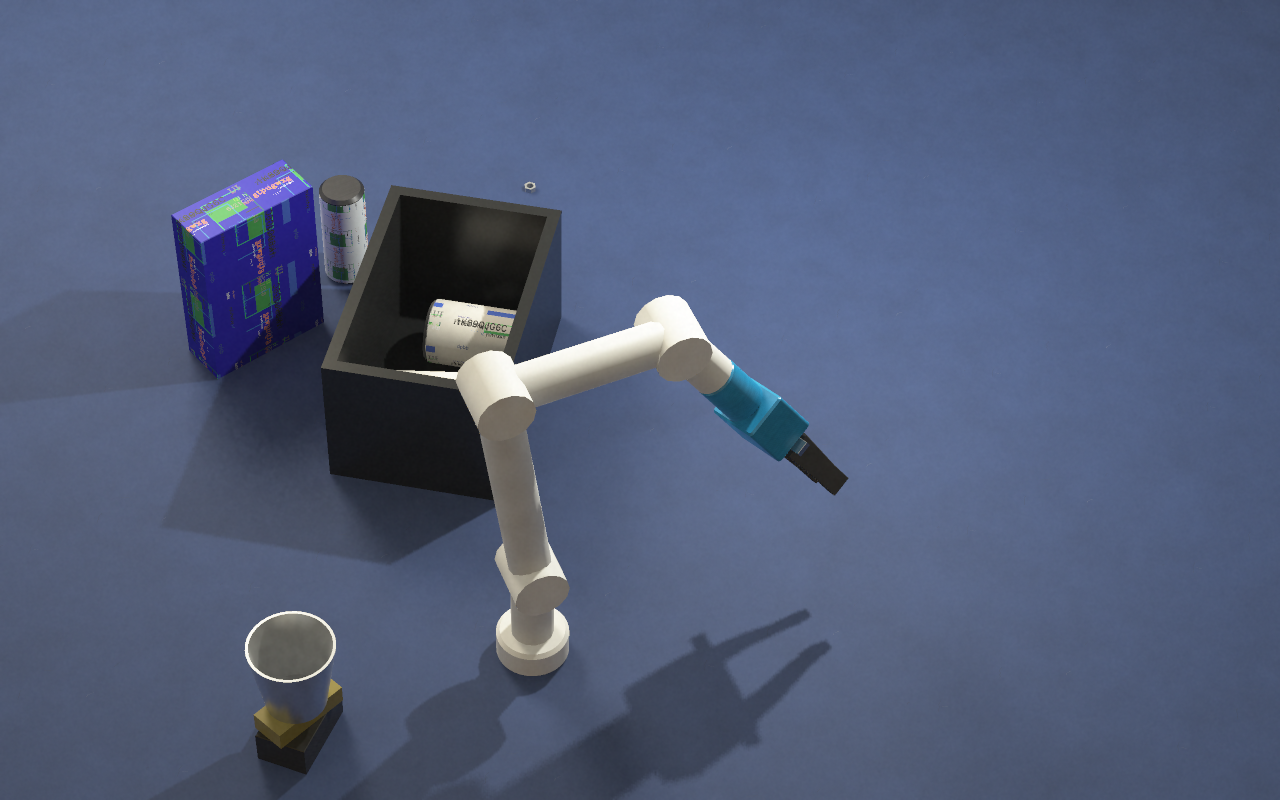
**Tell me the distance from the viewpoint to the box at (249, 268). Give it in meters. Digits only.**
3.15

**Is the spot at (1122, 28) in front of the spot at (428, 326), as seen from the camera? Reply YES or NO.**
NO.

**how far is it the can at (464, 331) to the cup at (292, 664)
Give it in meters. Digits only.**
0.51

**How far is the cup at (292, 664) from where the picture was taken? Give it in meters. Digits only.**
2.84

